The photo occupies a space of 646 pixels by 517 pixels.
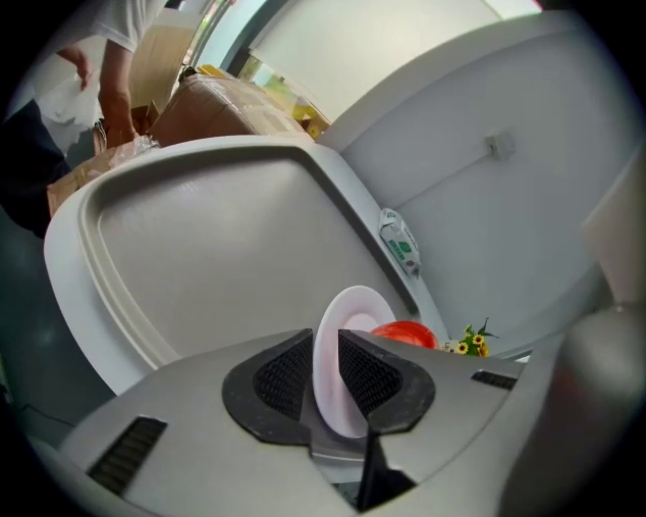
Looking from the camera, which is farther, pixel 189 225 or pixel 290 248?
pixel 290 248

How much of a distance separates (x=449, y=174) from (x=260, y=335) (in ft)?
2.14

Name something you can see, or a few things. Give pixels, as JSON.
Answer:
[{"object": "plate", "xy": [346, 314]}, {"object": "cardboard boxes", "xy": [225, 105]}]

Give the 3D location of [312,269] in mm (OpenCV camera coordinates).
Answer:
(-10, 11, 150)

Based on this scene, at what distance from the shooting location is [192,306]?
71mm

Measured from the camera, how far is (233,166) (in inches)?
4.90

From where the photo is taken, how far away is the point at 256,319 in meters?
0.10

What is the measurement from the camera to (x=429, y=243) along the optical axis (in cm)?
57.0

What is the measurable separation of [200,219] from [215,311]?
6.4cm

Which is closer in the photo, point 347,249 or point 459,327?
point 347,249

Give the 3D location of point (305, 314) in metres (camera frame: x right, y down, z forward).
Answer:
(-0.015, 0.047, 0.124)

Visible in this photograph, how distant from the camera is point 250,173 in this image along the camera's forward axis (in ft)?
0.45

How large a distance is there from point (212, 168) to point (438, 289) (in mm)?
943

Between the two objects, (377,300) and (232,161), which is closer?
(232,161)

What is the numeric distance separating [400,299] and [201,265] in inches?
11.86

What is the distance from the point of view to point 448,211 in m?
0.47

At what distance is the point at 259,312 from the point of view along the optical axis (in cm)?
9.9

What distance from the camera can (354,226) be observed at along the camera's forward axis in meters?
0.24
